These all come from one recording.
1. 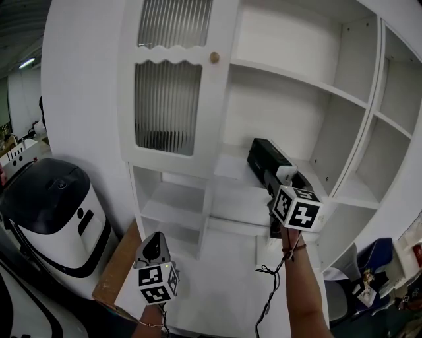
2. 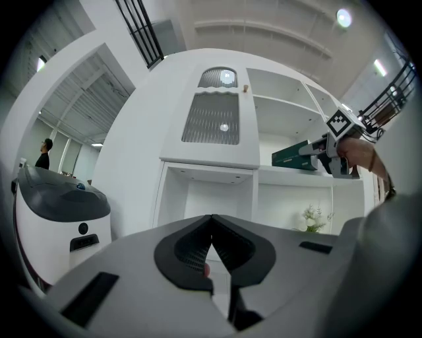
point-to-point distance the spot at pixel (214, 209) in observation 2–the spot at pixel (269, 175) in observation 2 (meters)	0.296
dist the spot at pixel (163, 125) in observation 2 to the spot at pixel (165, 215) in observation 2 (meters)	0.583
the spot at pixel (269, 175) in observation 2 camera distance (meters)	0.304
